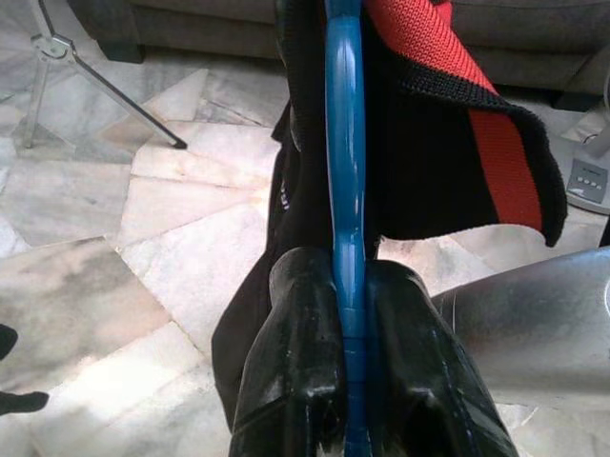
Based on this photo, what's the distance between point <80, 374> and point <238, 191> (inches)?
about 22.9 inches
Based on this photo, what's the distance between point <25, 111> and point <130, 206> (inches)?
about 22.2 inches
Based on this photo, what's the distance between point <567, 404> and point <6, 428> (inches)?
about 37.0 inches
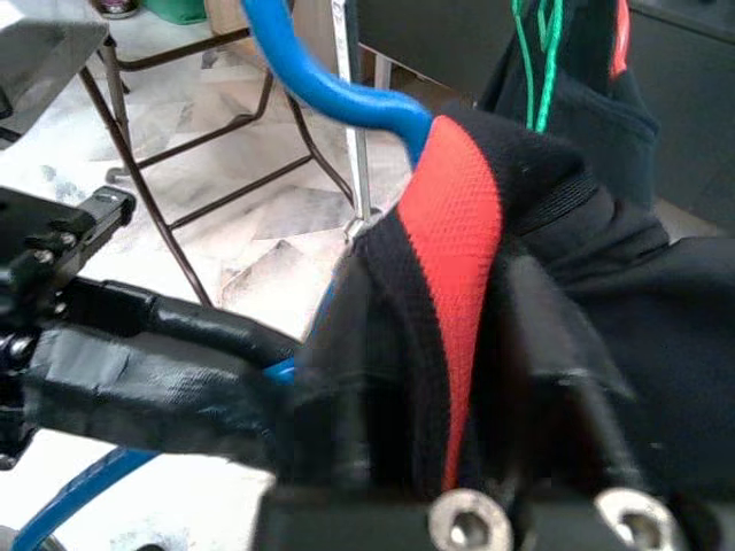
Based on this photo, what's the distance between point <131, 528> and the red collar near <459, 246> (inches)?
about 38.2 inches
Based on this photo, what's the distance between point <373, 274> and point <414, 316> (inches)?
about 0.4 inches
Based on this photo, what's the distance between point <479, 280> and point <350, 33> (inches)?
about 24.9 inches
